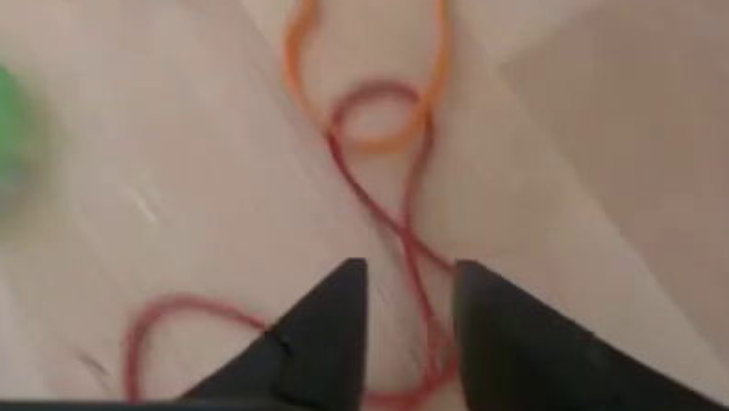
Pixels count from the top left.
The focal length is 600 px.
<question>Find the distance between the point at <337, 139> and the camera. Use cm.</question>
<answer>15.5 cm</answer>
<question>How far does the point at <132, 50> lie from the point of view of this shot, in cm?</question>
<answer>16.9 cm</answer>
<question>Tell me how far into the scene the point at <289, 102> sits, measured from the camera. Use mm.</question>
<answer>159 mm</answer>
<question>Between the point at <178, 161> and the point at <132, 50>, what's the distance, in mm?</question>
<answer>38 mm</answer>
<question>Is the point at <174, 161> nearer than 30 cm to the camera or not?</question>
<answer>yes</answer>
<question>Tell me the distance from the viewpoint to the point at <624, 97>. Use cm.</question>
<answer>14.8 cm</answer>
